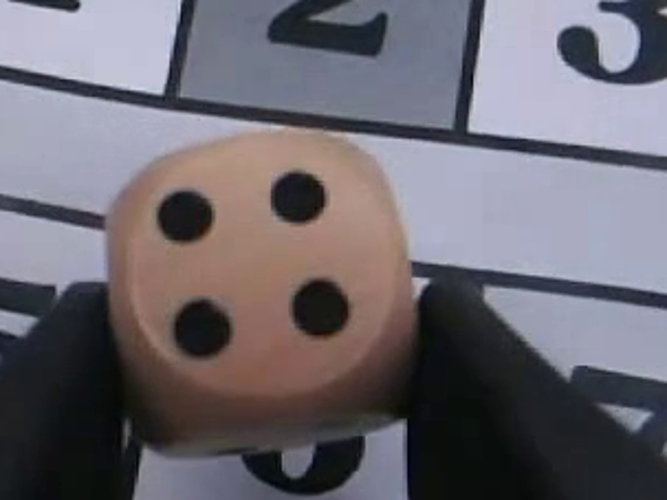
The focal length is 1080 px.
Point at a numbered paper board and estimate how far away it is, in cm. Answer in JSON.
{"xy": [619, 9], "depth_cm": 17.2}
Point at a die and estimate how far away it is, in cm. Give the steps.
Location: (263, 291)
Opposite edges: (229, 139), (291, 446)
Span in the image = sqrt((291 - 229)^2 + (446 - 139)^2) = 313 px
Physical span ≈ 3.2 cm
Distance = focal length * physical span / span in the image = 1080 * 3.2 / 313 = 11.0 cm
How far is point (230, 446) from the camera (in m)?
0.111
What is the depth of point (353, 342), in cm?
10.5
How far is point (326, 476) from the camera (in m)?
0.159
